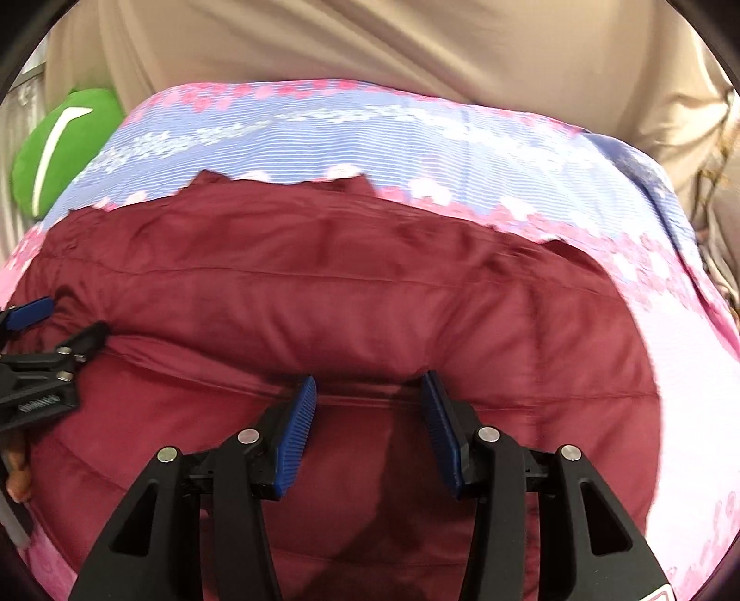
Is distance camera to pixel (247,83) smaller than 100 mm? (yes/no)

No.

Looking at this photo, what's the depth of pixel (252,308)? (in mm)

Roughly 116 mm.

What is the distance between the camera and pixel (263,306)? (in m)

Roughly 0.116 m.

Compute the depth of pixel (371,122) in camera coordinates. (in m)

Roughly 0.321 m.

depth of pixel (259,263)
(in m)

Roughly 0.126 m.

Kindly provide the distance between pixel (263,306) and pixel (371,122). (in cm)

Roughly 32.4 cm.

